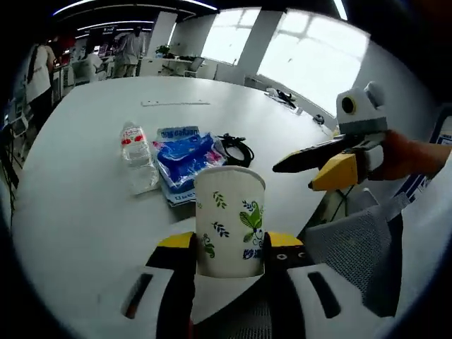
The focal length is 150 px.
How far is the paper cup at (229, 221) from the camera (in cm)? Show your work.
Real size ~ 5.0 cm
Endpoints: (195, 221), (262, 221)
Apparent size = 262 - 195 = 67 px
Distance from the camera = focal length * real size / apparent size = 150 * 5.0 / 67 = 11.2 cm
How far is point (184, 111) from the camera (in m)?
0.47
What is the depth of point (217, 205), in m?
0.10
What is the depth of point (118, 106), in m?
0.37
